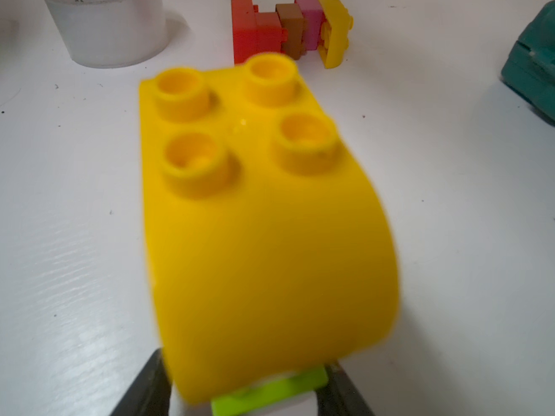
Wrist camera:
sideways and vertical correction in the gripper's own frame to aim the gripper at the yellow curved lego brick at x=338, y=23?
Right by 73 millimetres and up by 109 millimetres

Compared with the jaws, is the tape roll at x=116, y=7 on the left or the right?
Left

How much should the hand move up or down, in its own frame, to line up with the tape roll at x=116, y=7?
Up by 121 millimetres

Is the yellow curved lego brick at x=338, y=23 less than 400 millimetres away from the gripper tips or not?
Yes

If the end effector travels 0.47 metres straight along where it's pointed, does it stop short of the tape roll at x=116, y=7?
No

